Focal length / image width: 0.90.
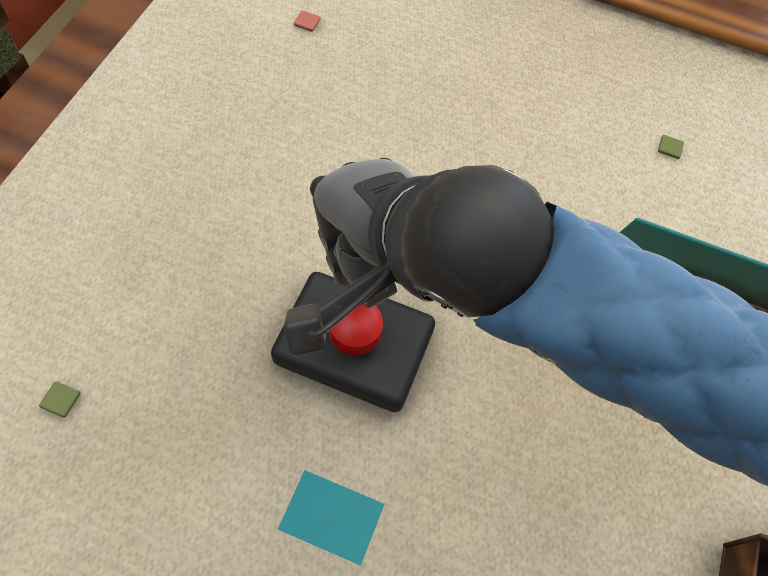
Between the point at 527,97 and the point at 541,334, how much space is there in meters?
0.51

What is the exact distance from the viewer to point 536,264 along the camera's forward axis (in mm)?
312

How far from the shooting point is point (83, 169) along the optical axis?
26.49 inches

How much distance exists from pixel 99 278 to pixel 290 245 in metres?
0.17

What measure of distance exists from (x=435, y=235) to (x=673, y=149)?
0.52 metres

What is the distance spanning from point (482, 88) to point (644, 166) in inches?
7.48

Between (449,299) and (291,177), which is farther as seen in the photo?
(291,177)

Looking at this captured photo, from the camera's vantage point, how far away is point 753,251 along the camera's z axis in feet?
2.25

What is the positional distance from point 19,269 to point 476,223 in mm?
483

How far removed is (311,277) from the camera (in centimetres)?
61.1

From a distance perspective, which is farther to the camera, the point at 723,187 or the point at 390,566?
the point at 723,187

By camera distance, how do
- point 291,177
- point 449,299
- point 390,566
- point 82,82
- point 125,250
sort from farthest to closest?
point 82,82 → point 291,177 → point 125,250 → point 390,566 → point 449,299

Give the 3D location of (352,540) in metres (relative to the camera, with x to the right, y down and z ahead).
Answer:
(-0.024, 0.194, 0.535)

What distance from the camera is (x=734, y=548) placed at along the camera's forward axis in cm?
53.7

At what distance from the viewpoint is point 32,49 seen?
1.70 meters

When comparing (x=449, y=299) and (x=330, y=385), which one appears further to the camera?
(x=330, y=385)

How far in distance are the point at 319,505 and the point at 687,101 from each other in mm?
585

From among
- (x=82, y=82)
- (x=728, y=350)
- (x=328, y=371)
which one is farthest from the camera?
(x=82, y=82)

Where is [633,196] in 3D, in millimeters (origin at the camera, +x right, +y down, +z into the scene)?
(253, -93, 706)

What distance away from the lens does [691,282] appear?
296 millimetres

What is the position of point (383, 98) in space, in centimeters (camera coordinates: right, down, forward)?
(-0.1, -20.2, 74.2)

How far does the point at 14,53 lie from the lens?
114.1 centimetres

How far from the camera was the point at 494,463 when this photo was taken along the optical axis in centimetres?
57.0
